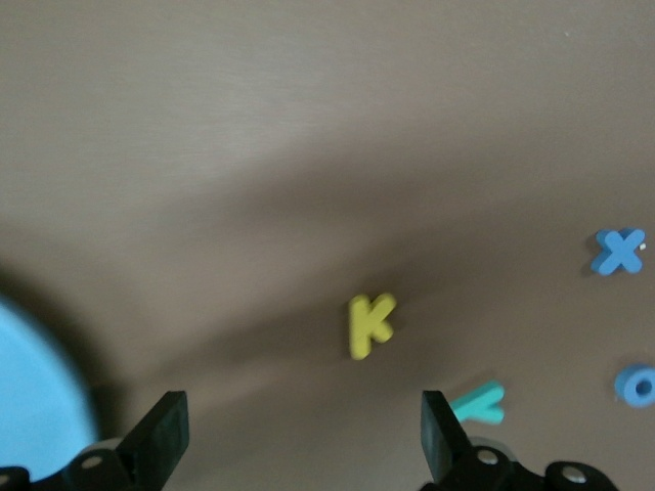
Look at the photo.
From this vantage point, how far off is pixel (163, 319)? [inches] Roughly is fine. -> Approximately 8 inches.
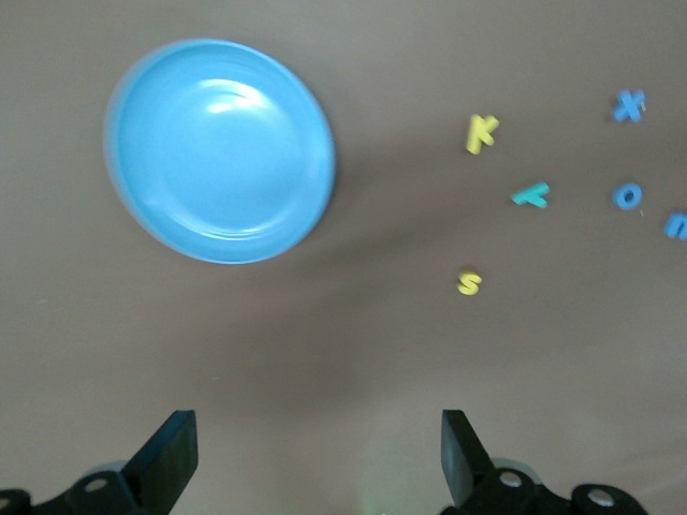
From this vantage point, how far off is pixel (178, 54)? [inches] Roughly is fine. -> Approximately 14 inches.
